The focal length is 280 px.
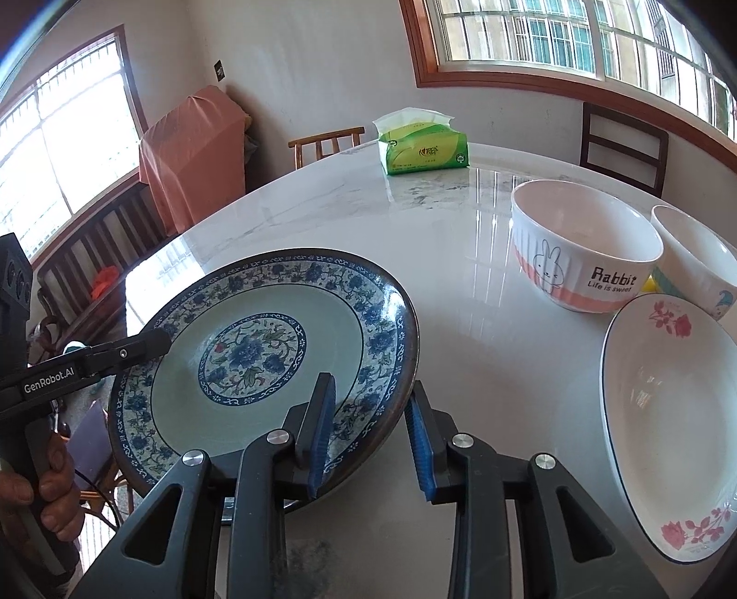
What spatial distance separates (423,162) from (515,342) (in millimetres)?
331

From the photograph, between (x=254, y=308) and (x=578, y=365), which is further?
(x=254, y=308)

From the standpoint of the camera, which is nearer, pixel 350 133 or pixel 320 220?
pixel 320 220

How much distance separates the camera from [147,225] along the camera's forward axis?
6.320 ft

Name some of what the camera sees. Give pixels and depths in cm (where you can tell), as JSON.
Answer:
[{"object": "blue-and-white floral plate", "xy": [262, 358], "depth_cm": 16.7}, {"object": "green tissue pack", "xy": [421, 147], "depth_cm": 36.2}, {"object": "white marble table", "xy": [460, 276], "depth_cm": 20.3}, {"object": "rabbit bowl", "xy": [584, 244]}, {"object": "white rose plate", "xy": [673, 425]}]

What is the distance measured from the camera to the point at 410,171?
391 millimetres

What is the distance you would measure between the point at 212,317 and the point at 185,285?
0.137 meters

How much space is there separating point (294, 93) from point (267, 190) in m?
1.442

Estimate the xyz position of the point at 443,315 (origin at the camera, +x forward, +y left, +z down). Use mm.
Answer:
(179, -49, 2)

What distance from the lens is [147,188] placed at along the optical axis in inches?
69.72

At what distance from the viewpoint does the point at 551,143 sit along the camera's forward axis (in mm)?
732

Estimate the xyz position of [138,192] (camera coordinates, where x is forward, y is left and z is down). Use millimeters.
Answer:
(1744, 2045, -1081)

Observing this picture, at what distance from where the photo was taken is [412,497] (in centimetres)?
10.4

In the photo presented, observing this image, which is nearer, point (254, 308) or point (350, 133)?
point (254, 308)

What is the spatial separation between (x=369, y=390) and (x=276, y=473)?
6.4cm

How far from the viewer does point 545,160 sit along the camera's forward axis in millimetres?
402

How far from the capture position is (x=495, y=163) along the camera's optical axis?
0.395 m

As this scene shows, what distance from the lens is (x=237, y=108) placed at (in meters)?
1.605
